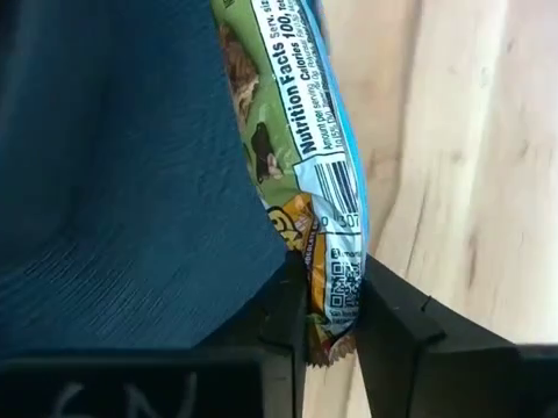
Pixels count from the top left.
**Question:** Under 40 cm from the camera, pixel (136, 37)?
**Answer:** yes

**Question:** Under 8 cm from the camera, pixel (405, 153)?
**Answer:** no

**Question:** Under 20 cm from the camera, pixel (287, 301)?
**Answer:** yes

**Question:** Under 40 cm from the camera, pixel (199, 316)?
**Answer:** yes

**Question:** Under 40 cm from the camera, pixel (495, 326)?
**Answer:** yes

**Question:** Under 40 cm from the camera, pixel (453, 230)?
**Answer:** yes

